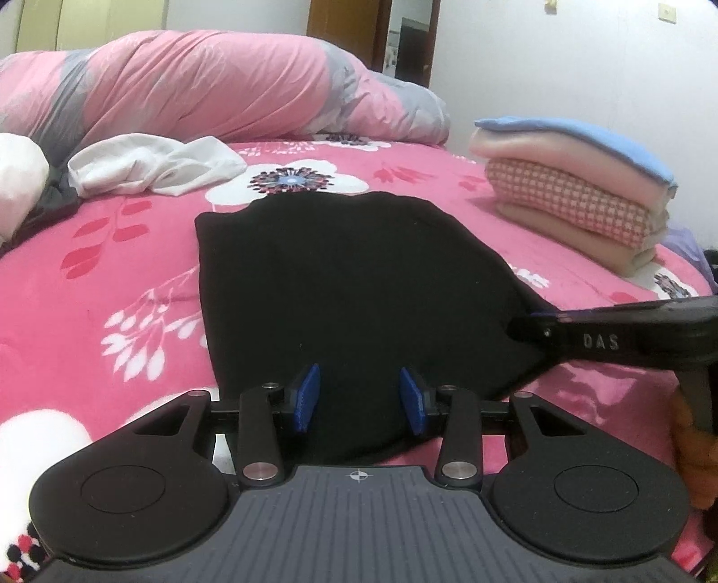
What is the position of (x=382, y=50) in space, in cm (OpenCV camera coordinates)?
(18.4, -203.0, 224.4)

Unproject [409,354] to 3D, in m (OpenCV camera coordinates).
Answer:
(0.025, 0.030, 0.168)

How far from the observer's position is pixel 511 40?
1.214m

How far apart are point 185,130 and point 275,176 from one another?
28.8 cm

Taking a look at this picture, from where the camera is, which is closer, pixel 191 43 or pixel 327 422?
pixel 327 422

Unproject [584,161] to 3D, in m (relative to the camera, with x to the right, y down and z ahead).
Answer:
(0.274, -0.164, 0.321)

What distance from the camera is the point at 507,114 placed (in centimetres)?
141.5

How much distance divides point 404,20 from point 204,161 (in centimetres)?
279.6

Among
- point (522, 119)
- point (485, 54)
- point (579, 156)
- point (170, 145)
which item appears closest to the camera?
point (579, 156)

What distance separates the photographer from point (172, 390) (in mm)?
149

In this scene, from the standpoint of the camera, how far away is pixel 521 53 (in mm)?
1201

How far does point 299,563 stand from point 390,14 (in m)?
3.140

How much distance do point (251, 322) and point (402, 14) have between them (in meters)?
3.113

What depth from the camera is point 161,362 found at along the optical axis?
16.3cm

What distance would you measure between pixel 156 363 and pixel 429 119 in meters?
1.033

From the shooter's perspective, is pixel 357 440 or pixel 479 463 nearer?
pixel 479 463

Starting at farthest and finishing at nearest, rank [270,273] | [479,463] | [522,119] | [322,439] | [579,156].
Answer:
1. [522,119]
2. [579,156]
3. [270,273]
4. [322,439]
5. [479,463]

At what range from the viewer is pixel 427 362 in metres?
0.164

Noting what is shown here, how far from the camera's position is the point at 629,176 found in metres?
0.276

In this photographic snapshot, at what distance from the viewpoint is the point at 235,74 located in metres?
0.535

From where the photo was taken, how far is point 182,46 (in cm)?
44.8

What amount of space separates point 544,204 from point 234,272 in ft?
1.310

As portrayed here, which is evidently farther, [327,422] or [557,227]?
[557,227]
